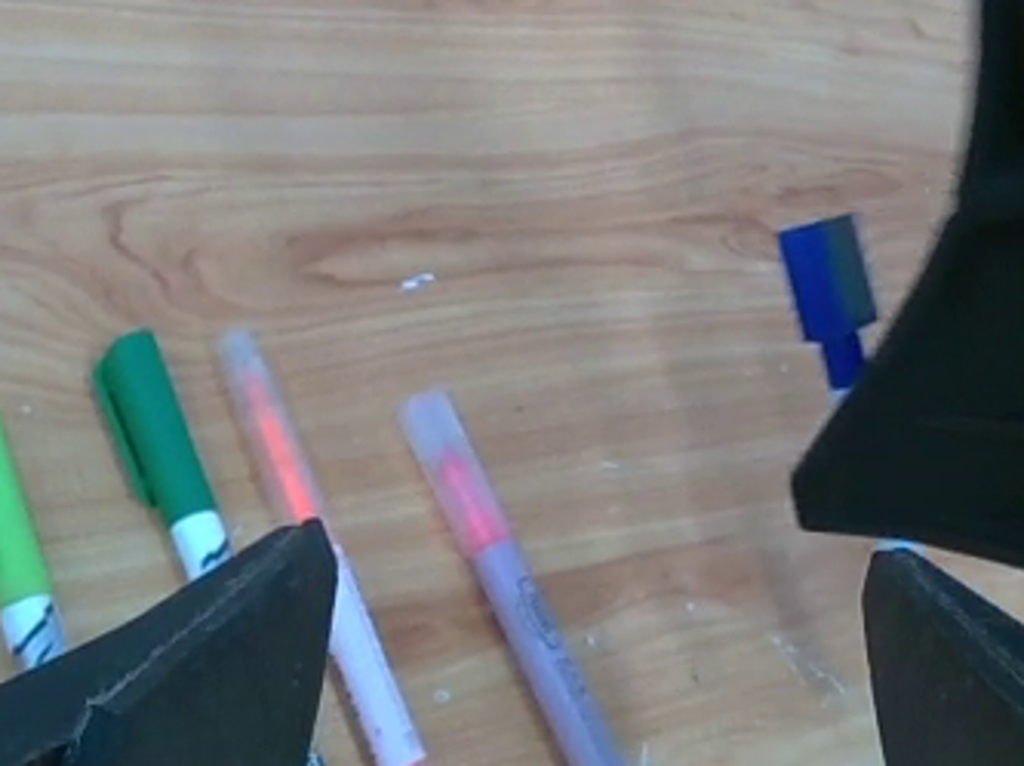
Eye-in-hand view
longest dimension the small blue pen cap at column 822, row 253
about 3.2 cm
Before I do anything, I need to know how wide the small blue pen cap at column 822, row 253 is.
about 1.4 cm
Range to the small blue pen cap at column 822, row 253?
about 22.9 cm
